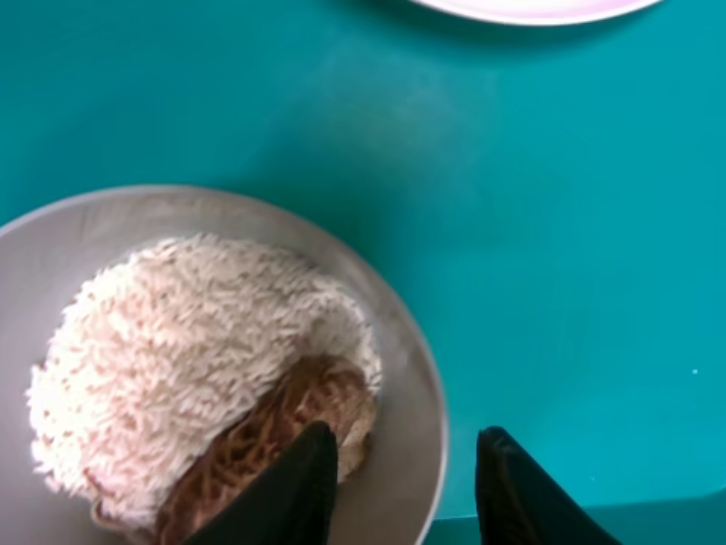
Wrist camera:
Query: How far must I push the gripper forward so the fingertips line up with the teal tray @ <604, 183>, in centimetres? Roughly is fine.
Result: 9
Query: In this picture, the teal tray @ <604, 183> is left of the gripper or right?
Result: right
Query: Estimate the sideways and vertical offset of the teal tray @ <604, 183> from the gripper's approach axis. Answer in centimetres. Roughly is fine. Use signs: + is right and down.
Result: (7, -3)
